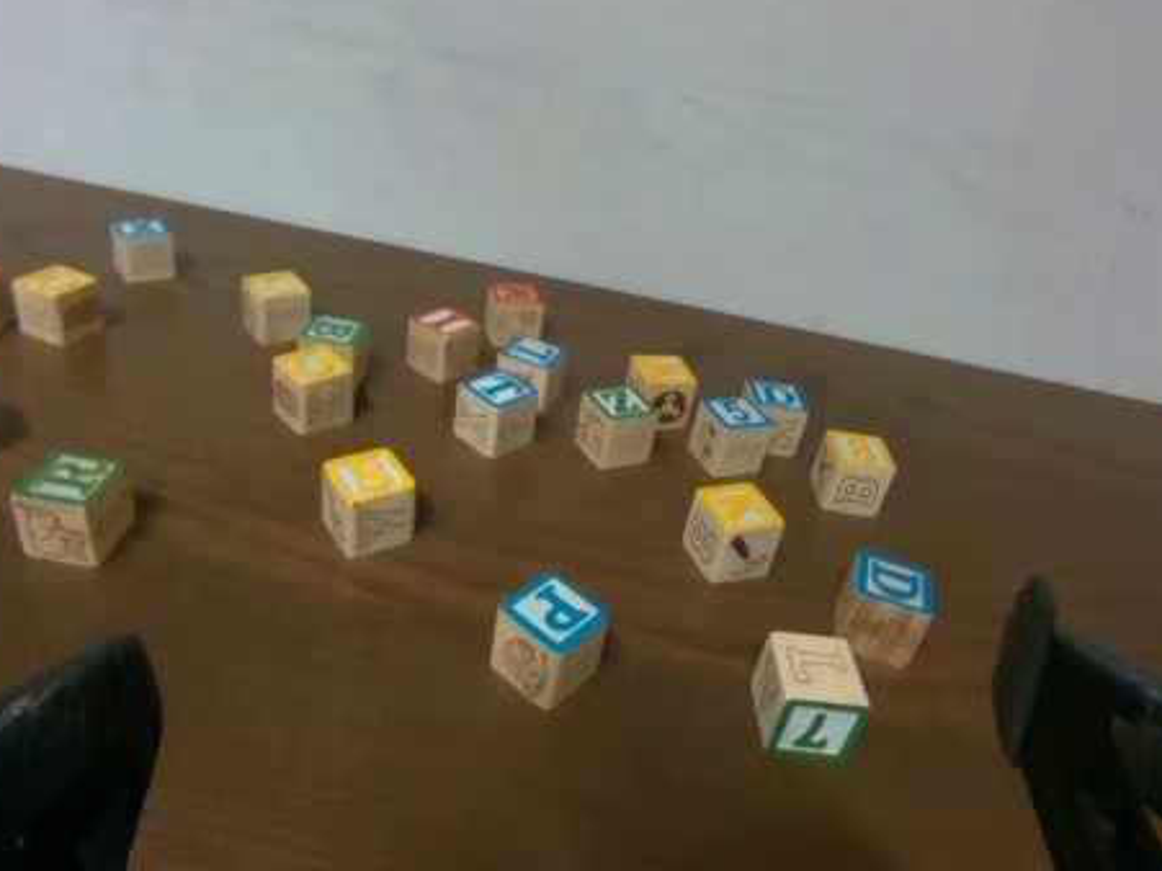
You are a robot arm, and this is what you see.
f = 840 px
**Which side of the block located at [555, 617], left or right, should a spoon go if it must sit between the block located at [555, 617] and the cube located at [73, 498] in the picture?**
left

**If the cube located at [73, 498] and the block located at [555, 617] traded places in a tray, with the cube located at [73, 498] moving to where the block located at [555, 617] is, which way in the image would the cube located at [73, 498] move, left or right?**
right

